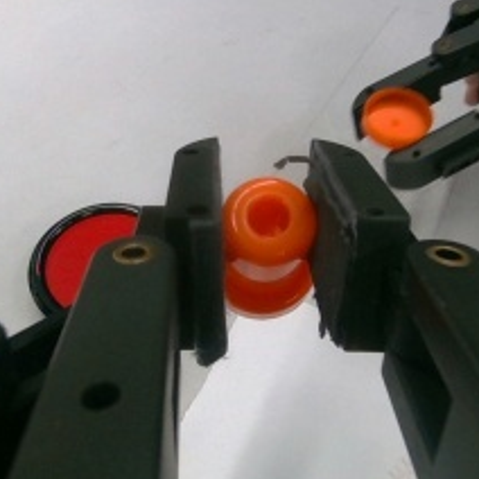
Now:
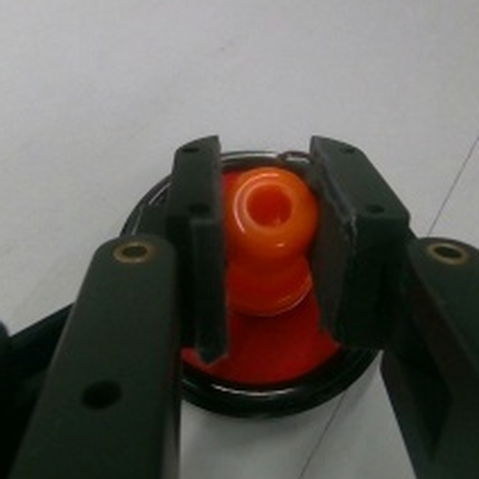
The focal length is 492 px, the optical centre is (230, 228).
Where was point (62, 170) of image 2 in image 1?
[3, 214]
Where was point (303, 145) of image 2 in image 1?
[153, 203]
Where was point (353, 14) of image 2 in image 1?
[193, 128]
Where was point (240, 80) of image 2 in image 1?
[119, 165]
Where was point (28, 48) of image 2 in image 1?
out of view
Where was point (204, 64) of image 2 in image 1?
[98, 155]
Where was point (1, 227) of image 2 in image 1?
out of view
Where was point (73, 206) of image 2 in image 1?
[9, 235]
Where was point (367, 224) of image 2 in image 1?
on the gripper
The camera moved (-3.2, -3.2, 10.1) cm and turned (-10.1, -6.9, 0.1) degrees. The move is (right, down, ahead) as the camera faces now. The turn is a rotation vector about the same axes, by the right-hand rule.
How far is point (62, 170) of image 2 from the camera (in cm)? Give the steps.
In image 1: (3, 214)
Lens distortion: small
Without the rotation = (3, 214) rotated by (10.1, 6.9, -0.1) degrees = (68, 129)
Parallax in y = 129 - 170 = -41 px
Pixels from centre = 129 - 228 = -99 px
Depth = (focal length · move down - pixels from centre · move ahead) / parallax = (492 · (-3.2) - (-99) · 10.1) / (-41) = (-1574.4 - (-999.9)) / (-41) = -574.5 / (-41) = 14.0 cm
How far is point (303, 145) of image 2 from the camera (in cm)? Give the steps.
In image 1: (153, 203)
Lens distortion: small
Without the rotation = (153, 203) rotated by (10.1, 6.9, -0.1) degrees = (212, 115)
Parallax in x = 212 - 303 = -91 px
Pixels from centre = 212 - 230 = -18 px
Depth = (focal length · move right - pixels from centre · move ahead) / parallax = (492 · (-3.2) - (-18) · 10.1) / (-91) = (-1574.4 - (-181.8)) / (-91) = -1392.6 / (-91) = 15.3 cm
